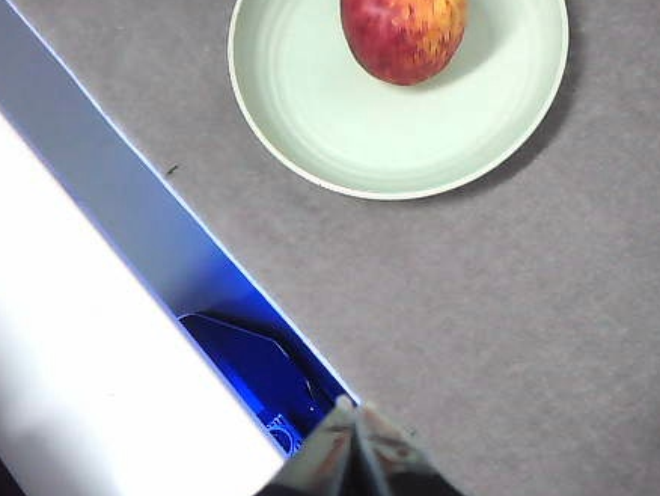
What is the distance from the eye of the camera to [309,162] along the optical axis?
0.412 m

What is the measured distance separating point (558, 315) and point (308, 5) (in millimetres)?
251

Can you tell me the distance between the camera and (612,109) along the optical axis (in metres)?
0.406

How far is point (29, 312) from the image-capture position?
41.7cm

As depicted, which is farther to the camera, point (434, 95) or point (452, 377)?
point (434, 95)

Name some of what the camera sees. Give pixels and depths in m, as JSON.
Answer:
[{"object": "plate", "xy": [315, 97], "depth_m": 0.431}]

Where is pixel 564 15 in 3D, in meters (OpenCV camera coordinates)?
(0.136, -0.134, 0.400)

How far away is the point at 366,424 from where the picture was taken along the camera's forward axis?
0.387 feet

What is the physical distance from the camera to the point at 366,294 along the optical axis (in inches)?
15.67

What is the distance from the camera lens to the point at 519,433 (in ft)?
1.199

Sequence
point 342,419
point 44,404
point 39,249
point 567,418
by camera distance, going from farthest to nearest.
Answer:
point 39,249 > point 44,404 > point 567,418 > point 342,419

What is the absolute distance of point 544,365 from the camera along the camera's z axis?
373mm

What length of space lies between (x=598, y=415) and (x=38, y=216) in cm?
35.3

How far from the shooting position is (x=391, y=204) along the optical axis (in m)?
0.410

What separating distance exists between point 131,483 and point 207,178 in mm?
186

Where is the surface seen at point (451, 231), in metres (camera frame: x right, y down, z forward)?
(0.072, -0.010, 0.401)

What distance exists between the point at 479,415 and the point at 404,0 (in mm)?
226

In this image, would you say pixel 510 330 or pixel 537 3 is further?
pixel 537 3
